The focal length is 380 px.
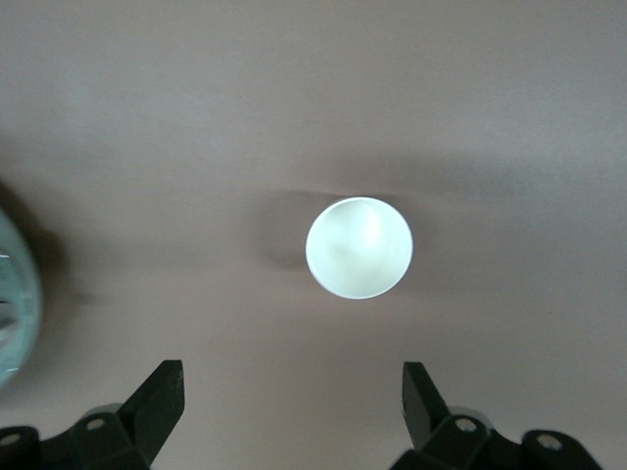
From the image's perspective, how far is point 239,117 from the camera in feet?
1.09

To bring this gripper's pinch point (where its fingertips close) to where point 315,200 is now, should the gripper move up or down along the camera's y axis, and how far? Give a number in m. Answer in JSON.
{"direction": "up", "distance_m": 0.098}

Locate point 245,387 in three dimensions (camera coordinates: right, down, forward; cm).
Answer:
(-7.4, 15.5, 39.6)

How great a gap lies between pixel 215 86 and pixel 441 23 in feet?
0.65

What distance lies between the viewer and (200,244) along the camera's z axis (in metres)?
0.36

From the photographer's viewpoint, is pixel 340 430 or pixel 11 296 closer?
pixel 11 296

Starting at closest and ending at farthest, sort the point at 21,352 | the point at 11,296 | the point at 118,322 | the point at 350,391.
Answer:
the point at 11,296 → the point at 21,352 → the point at 118,322 → the point at 350,391

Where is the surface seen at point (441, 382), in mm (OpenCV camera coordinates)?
(132, 151, 400)

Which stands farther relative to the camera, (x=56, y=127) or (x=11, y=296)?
(x=56, y=127)

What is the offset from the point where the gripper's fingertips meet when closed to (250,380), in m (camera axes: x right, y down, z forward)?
(-0.059, 0.085, 0.230)

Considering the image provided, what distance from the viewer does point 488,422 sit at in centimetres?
41.3

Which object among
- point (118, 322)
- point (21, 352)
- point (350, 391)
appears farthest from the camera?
point (350, 391)

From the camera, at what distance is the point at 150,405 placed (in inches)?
4.73

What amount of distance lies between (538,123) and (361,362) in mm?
283

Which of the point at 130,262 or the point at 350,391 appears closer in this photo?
the point at 130,262

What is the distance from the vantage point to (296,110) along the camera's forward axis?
0.33m

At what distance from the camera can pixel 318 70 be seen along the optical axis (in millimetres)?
323

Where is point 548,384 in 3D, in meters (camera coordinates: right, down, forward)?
(0.248, 0.156, 0.403)

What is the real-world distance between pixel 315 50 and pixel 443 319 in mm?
280

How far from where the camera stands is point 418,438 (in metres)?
0.13

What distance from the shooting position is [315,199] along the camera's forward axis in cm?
35.0

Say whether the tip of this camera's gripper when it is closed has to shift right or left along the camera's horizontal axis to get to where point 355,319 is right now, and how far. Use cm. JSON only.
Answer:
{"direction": "right", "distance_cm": 4.9}

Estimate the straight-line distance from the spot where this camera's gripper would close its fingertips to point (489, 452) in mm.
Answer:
86

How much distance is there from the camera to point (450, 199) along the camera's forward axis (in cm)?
35.3

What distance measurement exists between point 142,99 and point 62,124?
0.07 meters

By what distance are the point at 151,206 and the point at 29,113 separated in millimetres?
126

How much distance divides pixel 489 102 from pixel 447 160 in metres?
0.06
